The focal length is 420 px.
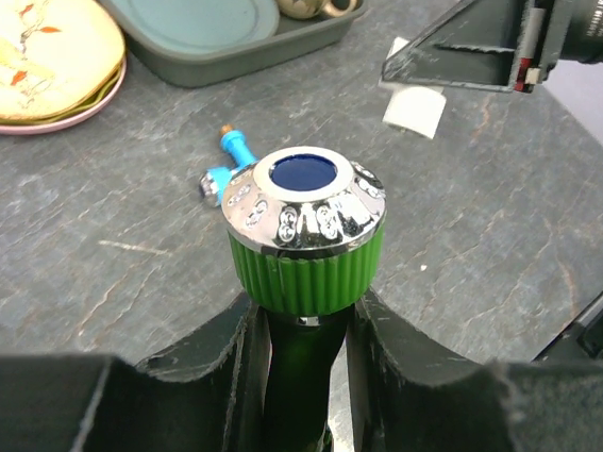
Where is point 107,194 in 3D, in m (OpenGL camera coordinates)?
(-0.194, 0.032, -0.423)

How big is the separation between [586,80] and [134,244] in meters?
0.765

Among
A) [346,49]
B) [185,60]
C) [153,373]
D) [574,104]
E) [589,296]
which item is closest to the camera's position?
[153,373]

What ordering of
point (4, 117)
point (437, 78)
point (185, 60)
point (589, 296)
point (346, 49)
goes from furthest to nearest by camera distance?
point (346, 49)
point (589, 296)
point (185, 60)
point (4, 117)
point (437, 78)

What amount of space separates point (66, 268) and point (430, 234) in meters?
0.387

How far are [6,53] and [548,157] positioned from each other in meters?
0.715

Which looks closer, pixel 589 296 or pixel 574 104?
pixel 589 296

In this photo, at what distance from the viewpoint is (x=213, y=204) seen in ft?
1.424

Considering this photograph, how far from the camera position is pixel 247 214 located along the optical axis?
0.090 metres

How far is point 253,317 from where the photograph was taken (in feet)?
0.336

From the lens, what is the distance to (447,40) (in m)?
0.258

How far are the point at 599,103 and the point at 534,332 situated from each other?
474mm

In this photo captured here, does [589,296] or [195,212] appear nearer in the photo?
[195,212]

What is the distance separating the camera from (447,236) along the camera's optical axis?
0.504m

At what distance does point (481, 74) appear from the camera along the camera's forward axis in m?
0.261

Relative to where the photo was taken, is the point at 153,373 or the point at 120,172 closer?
the point at 153,373

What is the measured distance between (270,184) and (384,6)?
0.744 metres

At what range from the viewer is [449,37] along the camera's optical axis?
0.257 meters

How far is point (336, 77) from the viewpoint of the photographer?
59.5 cm

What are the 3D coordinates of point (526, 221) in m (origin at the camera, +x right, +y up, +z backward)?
(0.304, 0.006, -0.550)

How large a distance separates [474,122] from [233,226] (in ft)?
2.042

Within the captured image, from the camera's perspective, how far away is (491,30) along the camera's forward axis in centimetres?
25.0

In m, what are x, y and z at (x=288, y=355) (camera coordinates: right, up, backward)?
(-0.003, -0.035, -0.112)
